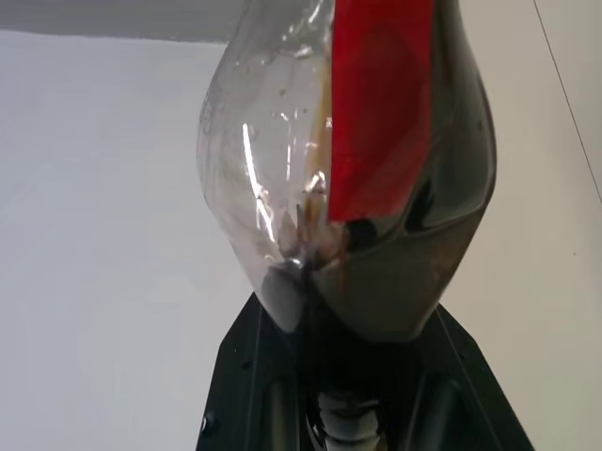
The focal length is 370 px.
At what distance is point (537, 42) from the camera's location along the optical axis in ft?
1.070

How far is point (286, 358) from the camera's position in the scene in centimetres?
6.7

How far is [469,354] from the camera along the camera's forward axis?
0.068 m

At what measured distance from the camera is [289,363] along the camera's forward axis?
6.7cm

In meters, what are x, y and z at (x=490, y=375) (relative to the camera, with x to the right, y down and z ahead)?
(0.033, 0.026, 0.065)

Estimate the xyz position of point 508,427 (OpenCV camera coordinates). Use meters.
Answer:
(0.032, 0.032, 0.058)

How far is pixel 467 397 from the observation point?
61mm

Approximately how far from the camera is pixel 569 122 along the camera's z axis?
11.55 inches

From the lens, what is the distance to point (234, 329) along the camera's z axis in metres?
0.072

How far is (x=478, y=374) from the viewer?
0.065 m

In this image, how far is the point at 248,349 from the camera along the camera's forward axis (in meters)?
0.068
